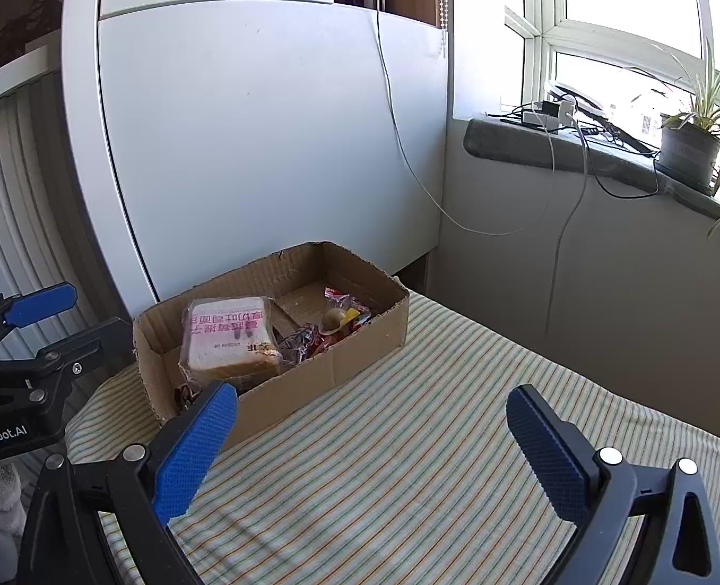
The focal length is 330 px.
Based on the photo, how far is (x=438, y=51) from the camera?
0.506 m

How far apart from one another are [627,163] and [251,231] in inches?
24.39

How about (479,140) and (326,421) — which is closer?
(326,421)

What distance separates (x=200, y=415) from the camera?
0.272ft

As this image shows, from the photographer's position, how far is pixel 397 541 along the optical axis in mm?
182

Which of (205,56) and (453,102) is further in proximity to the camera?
(453,102)

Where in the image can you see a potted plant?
(691,143)

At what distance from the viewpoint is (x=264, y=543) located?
177 mm

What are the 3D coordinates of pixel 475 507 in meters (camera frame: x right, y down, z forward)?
(0.086, 0.164, 0.198)

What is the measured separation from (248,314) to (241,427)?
4.32 inches

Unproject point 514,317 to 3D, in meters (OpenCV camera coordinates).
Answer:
(0.356, 0.058, 0.691)

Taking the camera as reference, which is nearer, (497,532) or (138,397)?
(497,532)

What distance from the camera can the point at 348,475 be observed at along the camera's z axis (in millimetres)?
229

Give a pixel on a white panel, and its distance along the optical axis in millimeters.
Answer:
(261, 143), 363 millimeters

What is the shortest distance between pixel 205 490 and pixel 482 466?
227mm

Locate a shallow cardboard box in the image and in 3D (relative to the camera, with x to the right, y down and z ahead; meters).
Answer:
[357, 350], at (-0.002, 0.051, 0.289)

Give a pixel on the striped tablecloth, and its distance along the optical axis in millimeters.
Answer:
[421, 461], 237 millimeters

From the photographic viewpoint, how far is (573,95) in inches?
31.56

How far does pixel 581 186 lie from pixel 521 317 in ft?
1.072

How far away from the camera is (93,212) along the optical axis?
23.9 centimetres

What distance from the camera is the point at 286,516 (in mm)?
197
